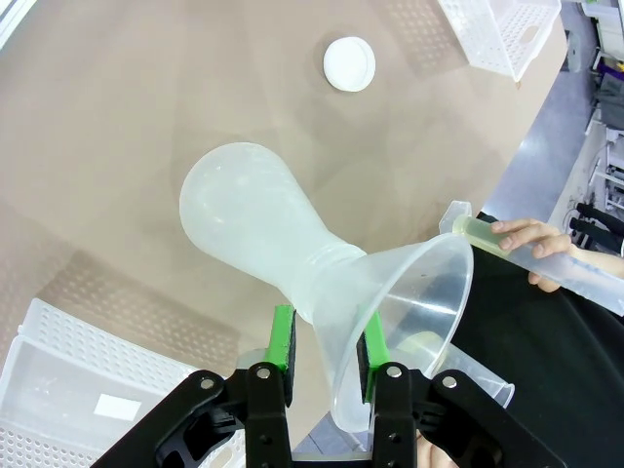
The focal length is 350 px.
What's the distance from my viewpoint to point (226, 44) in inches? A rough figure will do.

about 10 in

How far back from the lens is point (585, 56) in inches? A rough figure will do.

about 91 in

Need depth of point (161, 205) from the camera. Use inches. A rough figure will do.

about 11 in

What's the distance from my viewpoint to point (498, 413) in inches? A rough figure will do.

about 3 in

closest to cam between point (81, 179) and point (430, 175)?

point (81, 179)

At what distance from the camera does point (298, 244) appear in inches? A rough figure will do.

about 8 in

